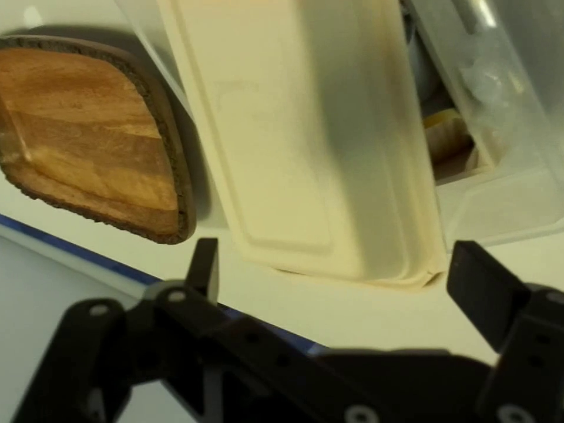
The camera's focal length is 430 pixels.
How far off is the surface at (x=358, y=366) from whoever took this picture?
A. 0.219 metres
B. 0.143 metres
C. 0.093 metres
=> C
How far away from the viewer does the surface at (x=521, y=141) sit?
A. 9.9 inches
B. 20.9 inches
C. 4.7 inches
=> A
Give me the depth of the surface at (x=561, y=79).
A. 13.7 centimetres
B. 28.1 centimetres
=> B
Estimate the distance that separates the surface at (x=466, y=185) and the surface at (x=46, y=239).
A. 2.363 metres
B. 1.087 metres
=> B
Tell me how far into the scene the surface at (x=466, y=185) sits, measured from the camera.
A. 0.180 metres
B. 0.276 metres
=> B
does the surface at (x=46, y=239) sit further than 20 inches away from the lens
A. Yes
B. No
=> A
